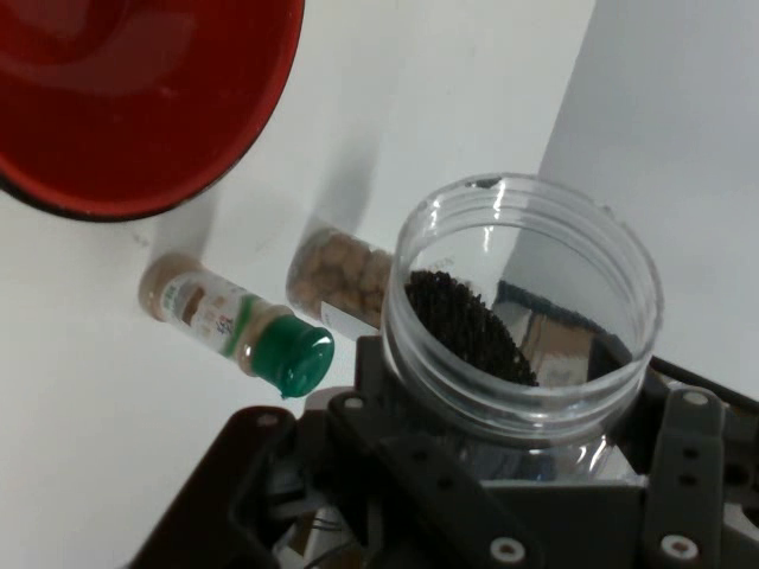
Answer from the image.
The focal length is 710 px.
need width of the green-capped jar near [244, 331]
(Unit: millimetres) Roughly 33 mm.
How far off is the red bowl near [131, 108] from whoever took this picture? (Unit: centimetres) Roughly 29.4 cm.
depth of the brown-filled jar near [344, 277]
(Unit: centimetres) Roughly 46.1 cm.
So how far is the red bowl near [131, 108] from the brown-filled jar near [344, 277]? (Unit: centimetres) Roughly 19.6 cm.
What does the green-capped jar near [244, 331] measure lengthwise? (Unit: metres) Roughly 0.107 m.
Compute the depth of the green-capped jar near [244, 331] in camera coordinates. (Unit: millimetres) Roughly 339 mm.
